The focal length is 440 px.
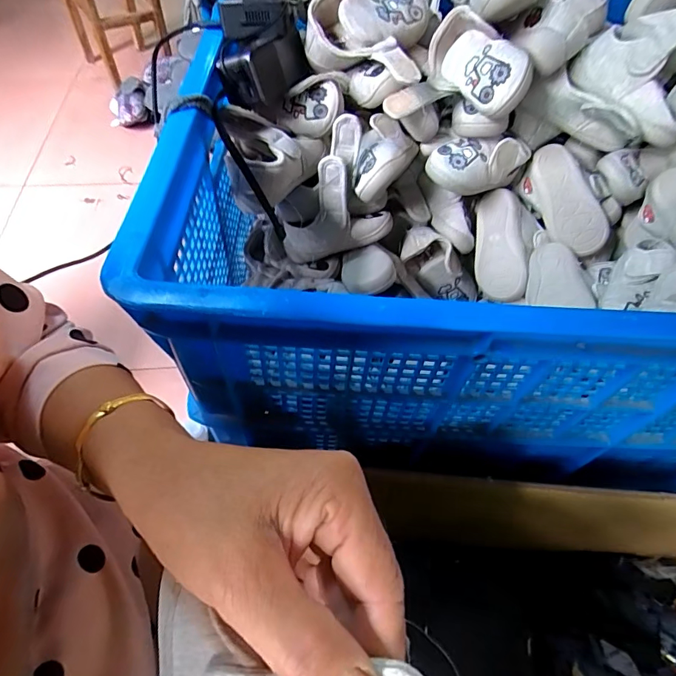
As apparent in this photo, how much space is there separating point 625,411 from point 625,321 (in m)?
0.172

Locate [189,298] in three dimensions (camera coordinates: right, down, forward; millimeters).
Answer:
(-98, -26, 288)

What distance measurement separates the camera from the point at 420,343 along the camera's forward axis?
12.88 inches

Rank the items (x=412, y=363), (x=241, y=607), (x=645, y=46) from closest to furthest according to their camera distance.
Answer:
(x=241, y=607)
(x=412, y=363)
(x=645, y=46)

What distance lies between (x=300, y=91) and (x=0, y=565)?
523 mm

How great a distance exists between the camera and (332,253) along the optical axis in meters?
0.603

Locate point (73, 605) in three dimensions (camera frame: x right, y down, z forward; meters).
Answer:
(-0.165, 0.167, 0.273)

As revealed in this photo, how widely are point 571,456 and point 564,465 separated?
0.030m

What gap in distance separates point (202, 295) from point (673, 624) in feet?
2.651

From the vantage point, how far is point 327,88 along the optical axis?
0.528 metres

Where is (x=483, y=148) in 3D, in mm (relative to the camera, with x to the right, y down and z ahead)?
(181, -236, 542)

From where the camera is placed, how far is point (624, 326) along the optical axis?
29.6 cm

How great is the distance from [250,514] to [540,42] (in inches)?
24.21

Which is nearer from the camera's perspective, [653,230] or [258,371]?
[258,371]

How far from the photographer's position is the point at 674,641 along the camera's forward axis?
0.624 m

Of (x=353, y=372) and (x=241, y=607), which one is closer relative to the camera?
(x=241, y=607)

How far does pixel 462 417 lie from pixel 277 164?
33.3 cm

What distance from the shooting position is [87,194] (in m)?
1.154

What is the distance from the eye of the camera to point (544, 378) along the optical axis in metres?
0.381

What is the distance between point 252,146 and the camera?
19.48 inches

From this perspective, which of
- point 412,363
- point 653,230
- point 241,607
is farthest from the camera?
point 653,230

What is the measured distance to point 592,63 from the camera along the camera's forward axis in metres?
0.509

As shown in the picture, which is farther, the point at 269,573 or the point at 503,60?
the point at 503,60
